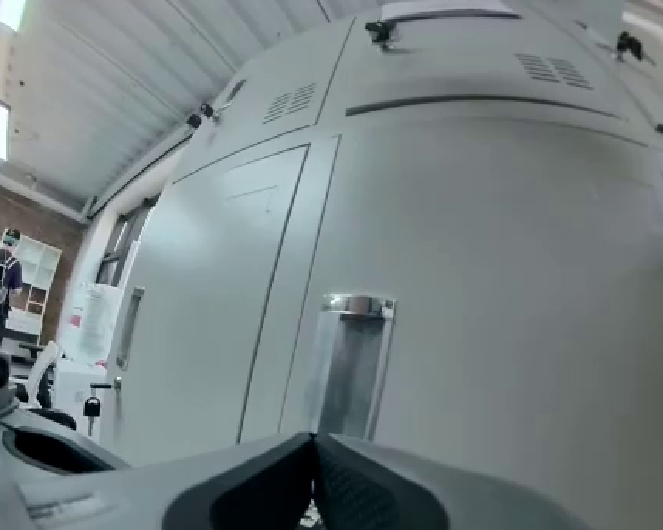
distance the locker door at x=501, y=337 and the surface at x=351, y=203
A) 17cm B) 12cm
B) 12cm
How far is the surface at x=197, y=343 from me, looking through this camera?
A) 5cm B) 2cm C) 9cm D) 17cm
D) 17cm
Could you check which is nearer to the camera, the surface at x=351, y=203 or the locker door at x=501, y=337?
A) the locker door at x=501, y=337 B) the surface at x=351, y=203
A) the locker door at x=501, y=337
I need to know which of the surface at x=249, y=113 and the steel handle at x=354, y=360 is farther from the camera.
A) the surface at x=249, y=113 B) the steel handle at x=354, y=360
A) the surface at x=249, y=113
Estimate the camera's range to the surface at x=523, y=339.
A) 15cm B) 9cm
B) 9cm
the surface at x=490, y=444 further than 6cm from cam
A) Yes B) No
A) Yes
